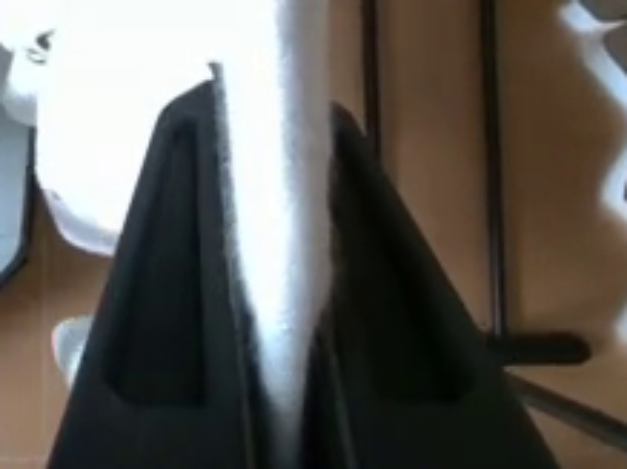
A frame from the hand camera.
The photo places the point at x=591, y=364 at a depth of 1.27 m.
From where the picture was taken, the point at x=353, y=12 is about 1.21 m away.
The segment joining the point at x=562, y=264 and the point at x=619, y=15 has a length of 0.32 m.
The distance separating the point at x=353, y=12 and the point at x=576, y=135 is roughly 0.33 m.
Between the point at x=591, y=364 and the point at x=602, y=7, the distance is 0.46 m.
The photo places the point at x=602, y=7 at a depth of 1.24 m.
